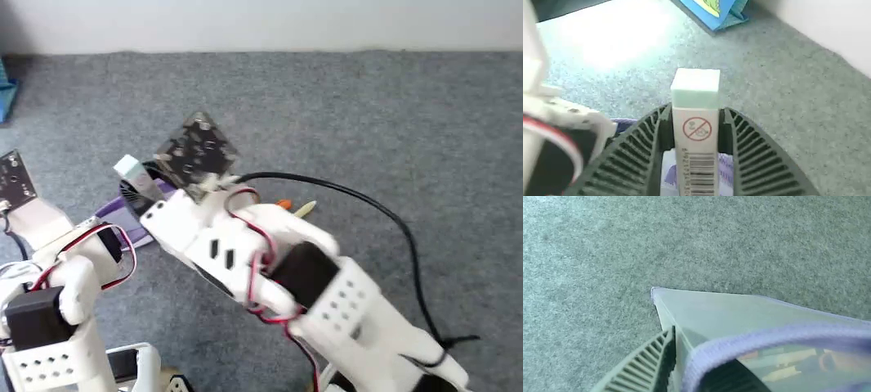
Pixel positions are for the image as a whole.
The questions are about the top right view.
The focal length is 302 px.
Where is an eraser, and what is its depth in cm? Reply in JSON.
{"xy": [697, 153], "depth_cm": 12.5}
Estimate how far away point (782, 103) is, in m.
0.428
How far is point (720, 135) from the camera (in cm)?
12.2
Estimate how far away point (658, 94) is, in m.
0.433
